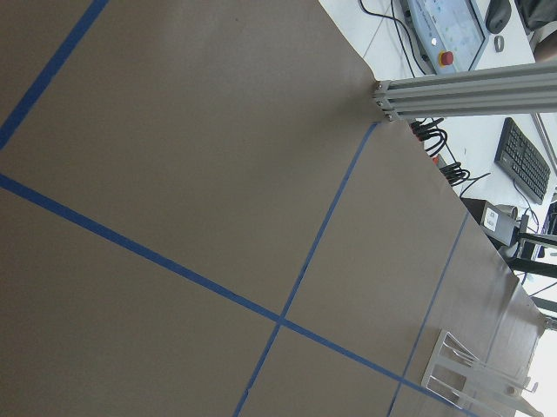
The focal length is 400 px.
Which one is deeper in the image, the spot at pixel 407,359 or the spot at pixel 533,192? -> spot at pixel 533,192
Does the spot at pixel 87,169 or the spot at pixel 213,169 sit farther from the camera? -> spot at pixel 213,169
What's the camera depth reading for the spot at pixel 342,160 (cm)? Just the number. -> 61.7
If I'm looking through this camera, how far away is the spot at pixel 319,81 (cm)? Just the number. -> 56.5
What's the distance to the spot at pixel 412,389 from the camera position (cm)? Just the number. -> 85.3
